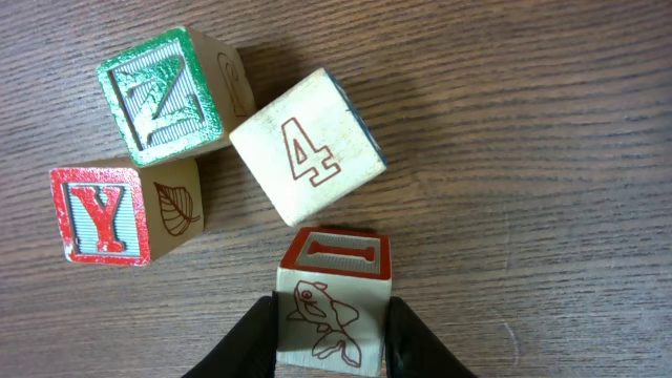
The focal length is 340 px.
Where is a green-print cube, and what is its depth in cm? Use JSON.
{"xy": [173, 82], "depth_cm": 8.7}
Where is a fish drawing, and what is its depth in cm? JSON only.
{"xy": [320, 310], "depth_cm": 8.9}
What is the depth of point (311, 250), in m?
0.099
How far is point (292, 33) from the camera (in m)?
0.109
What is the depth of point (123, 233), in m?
0.100
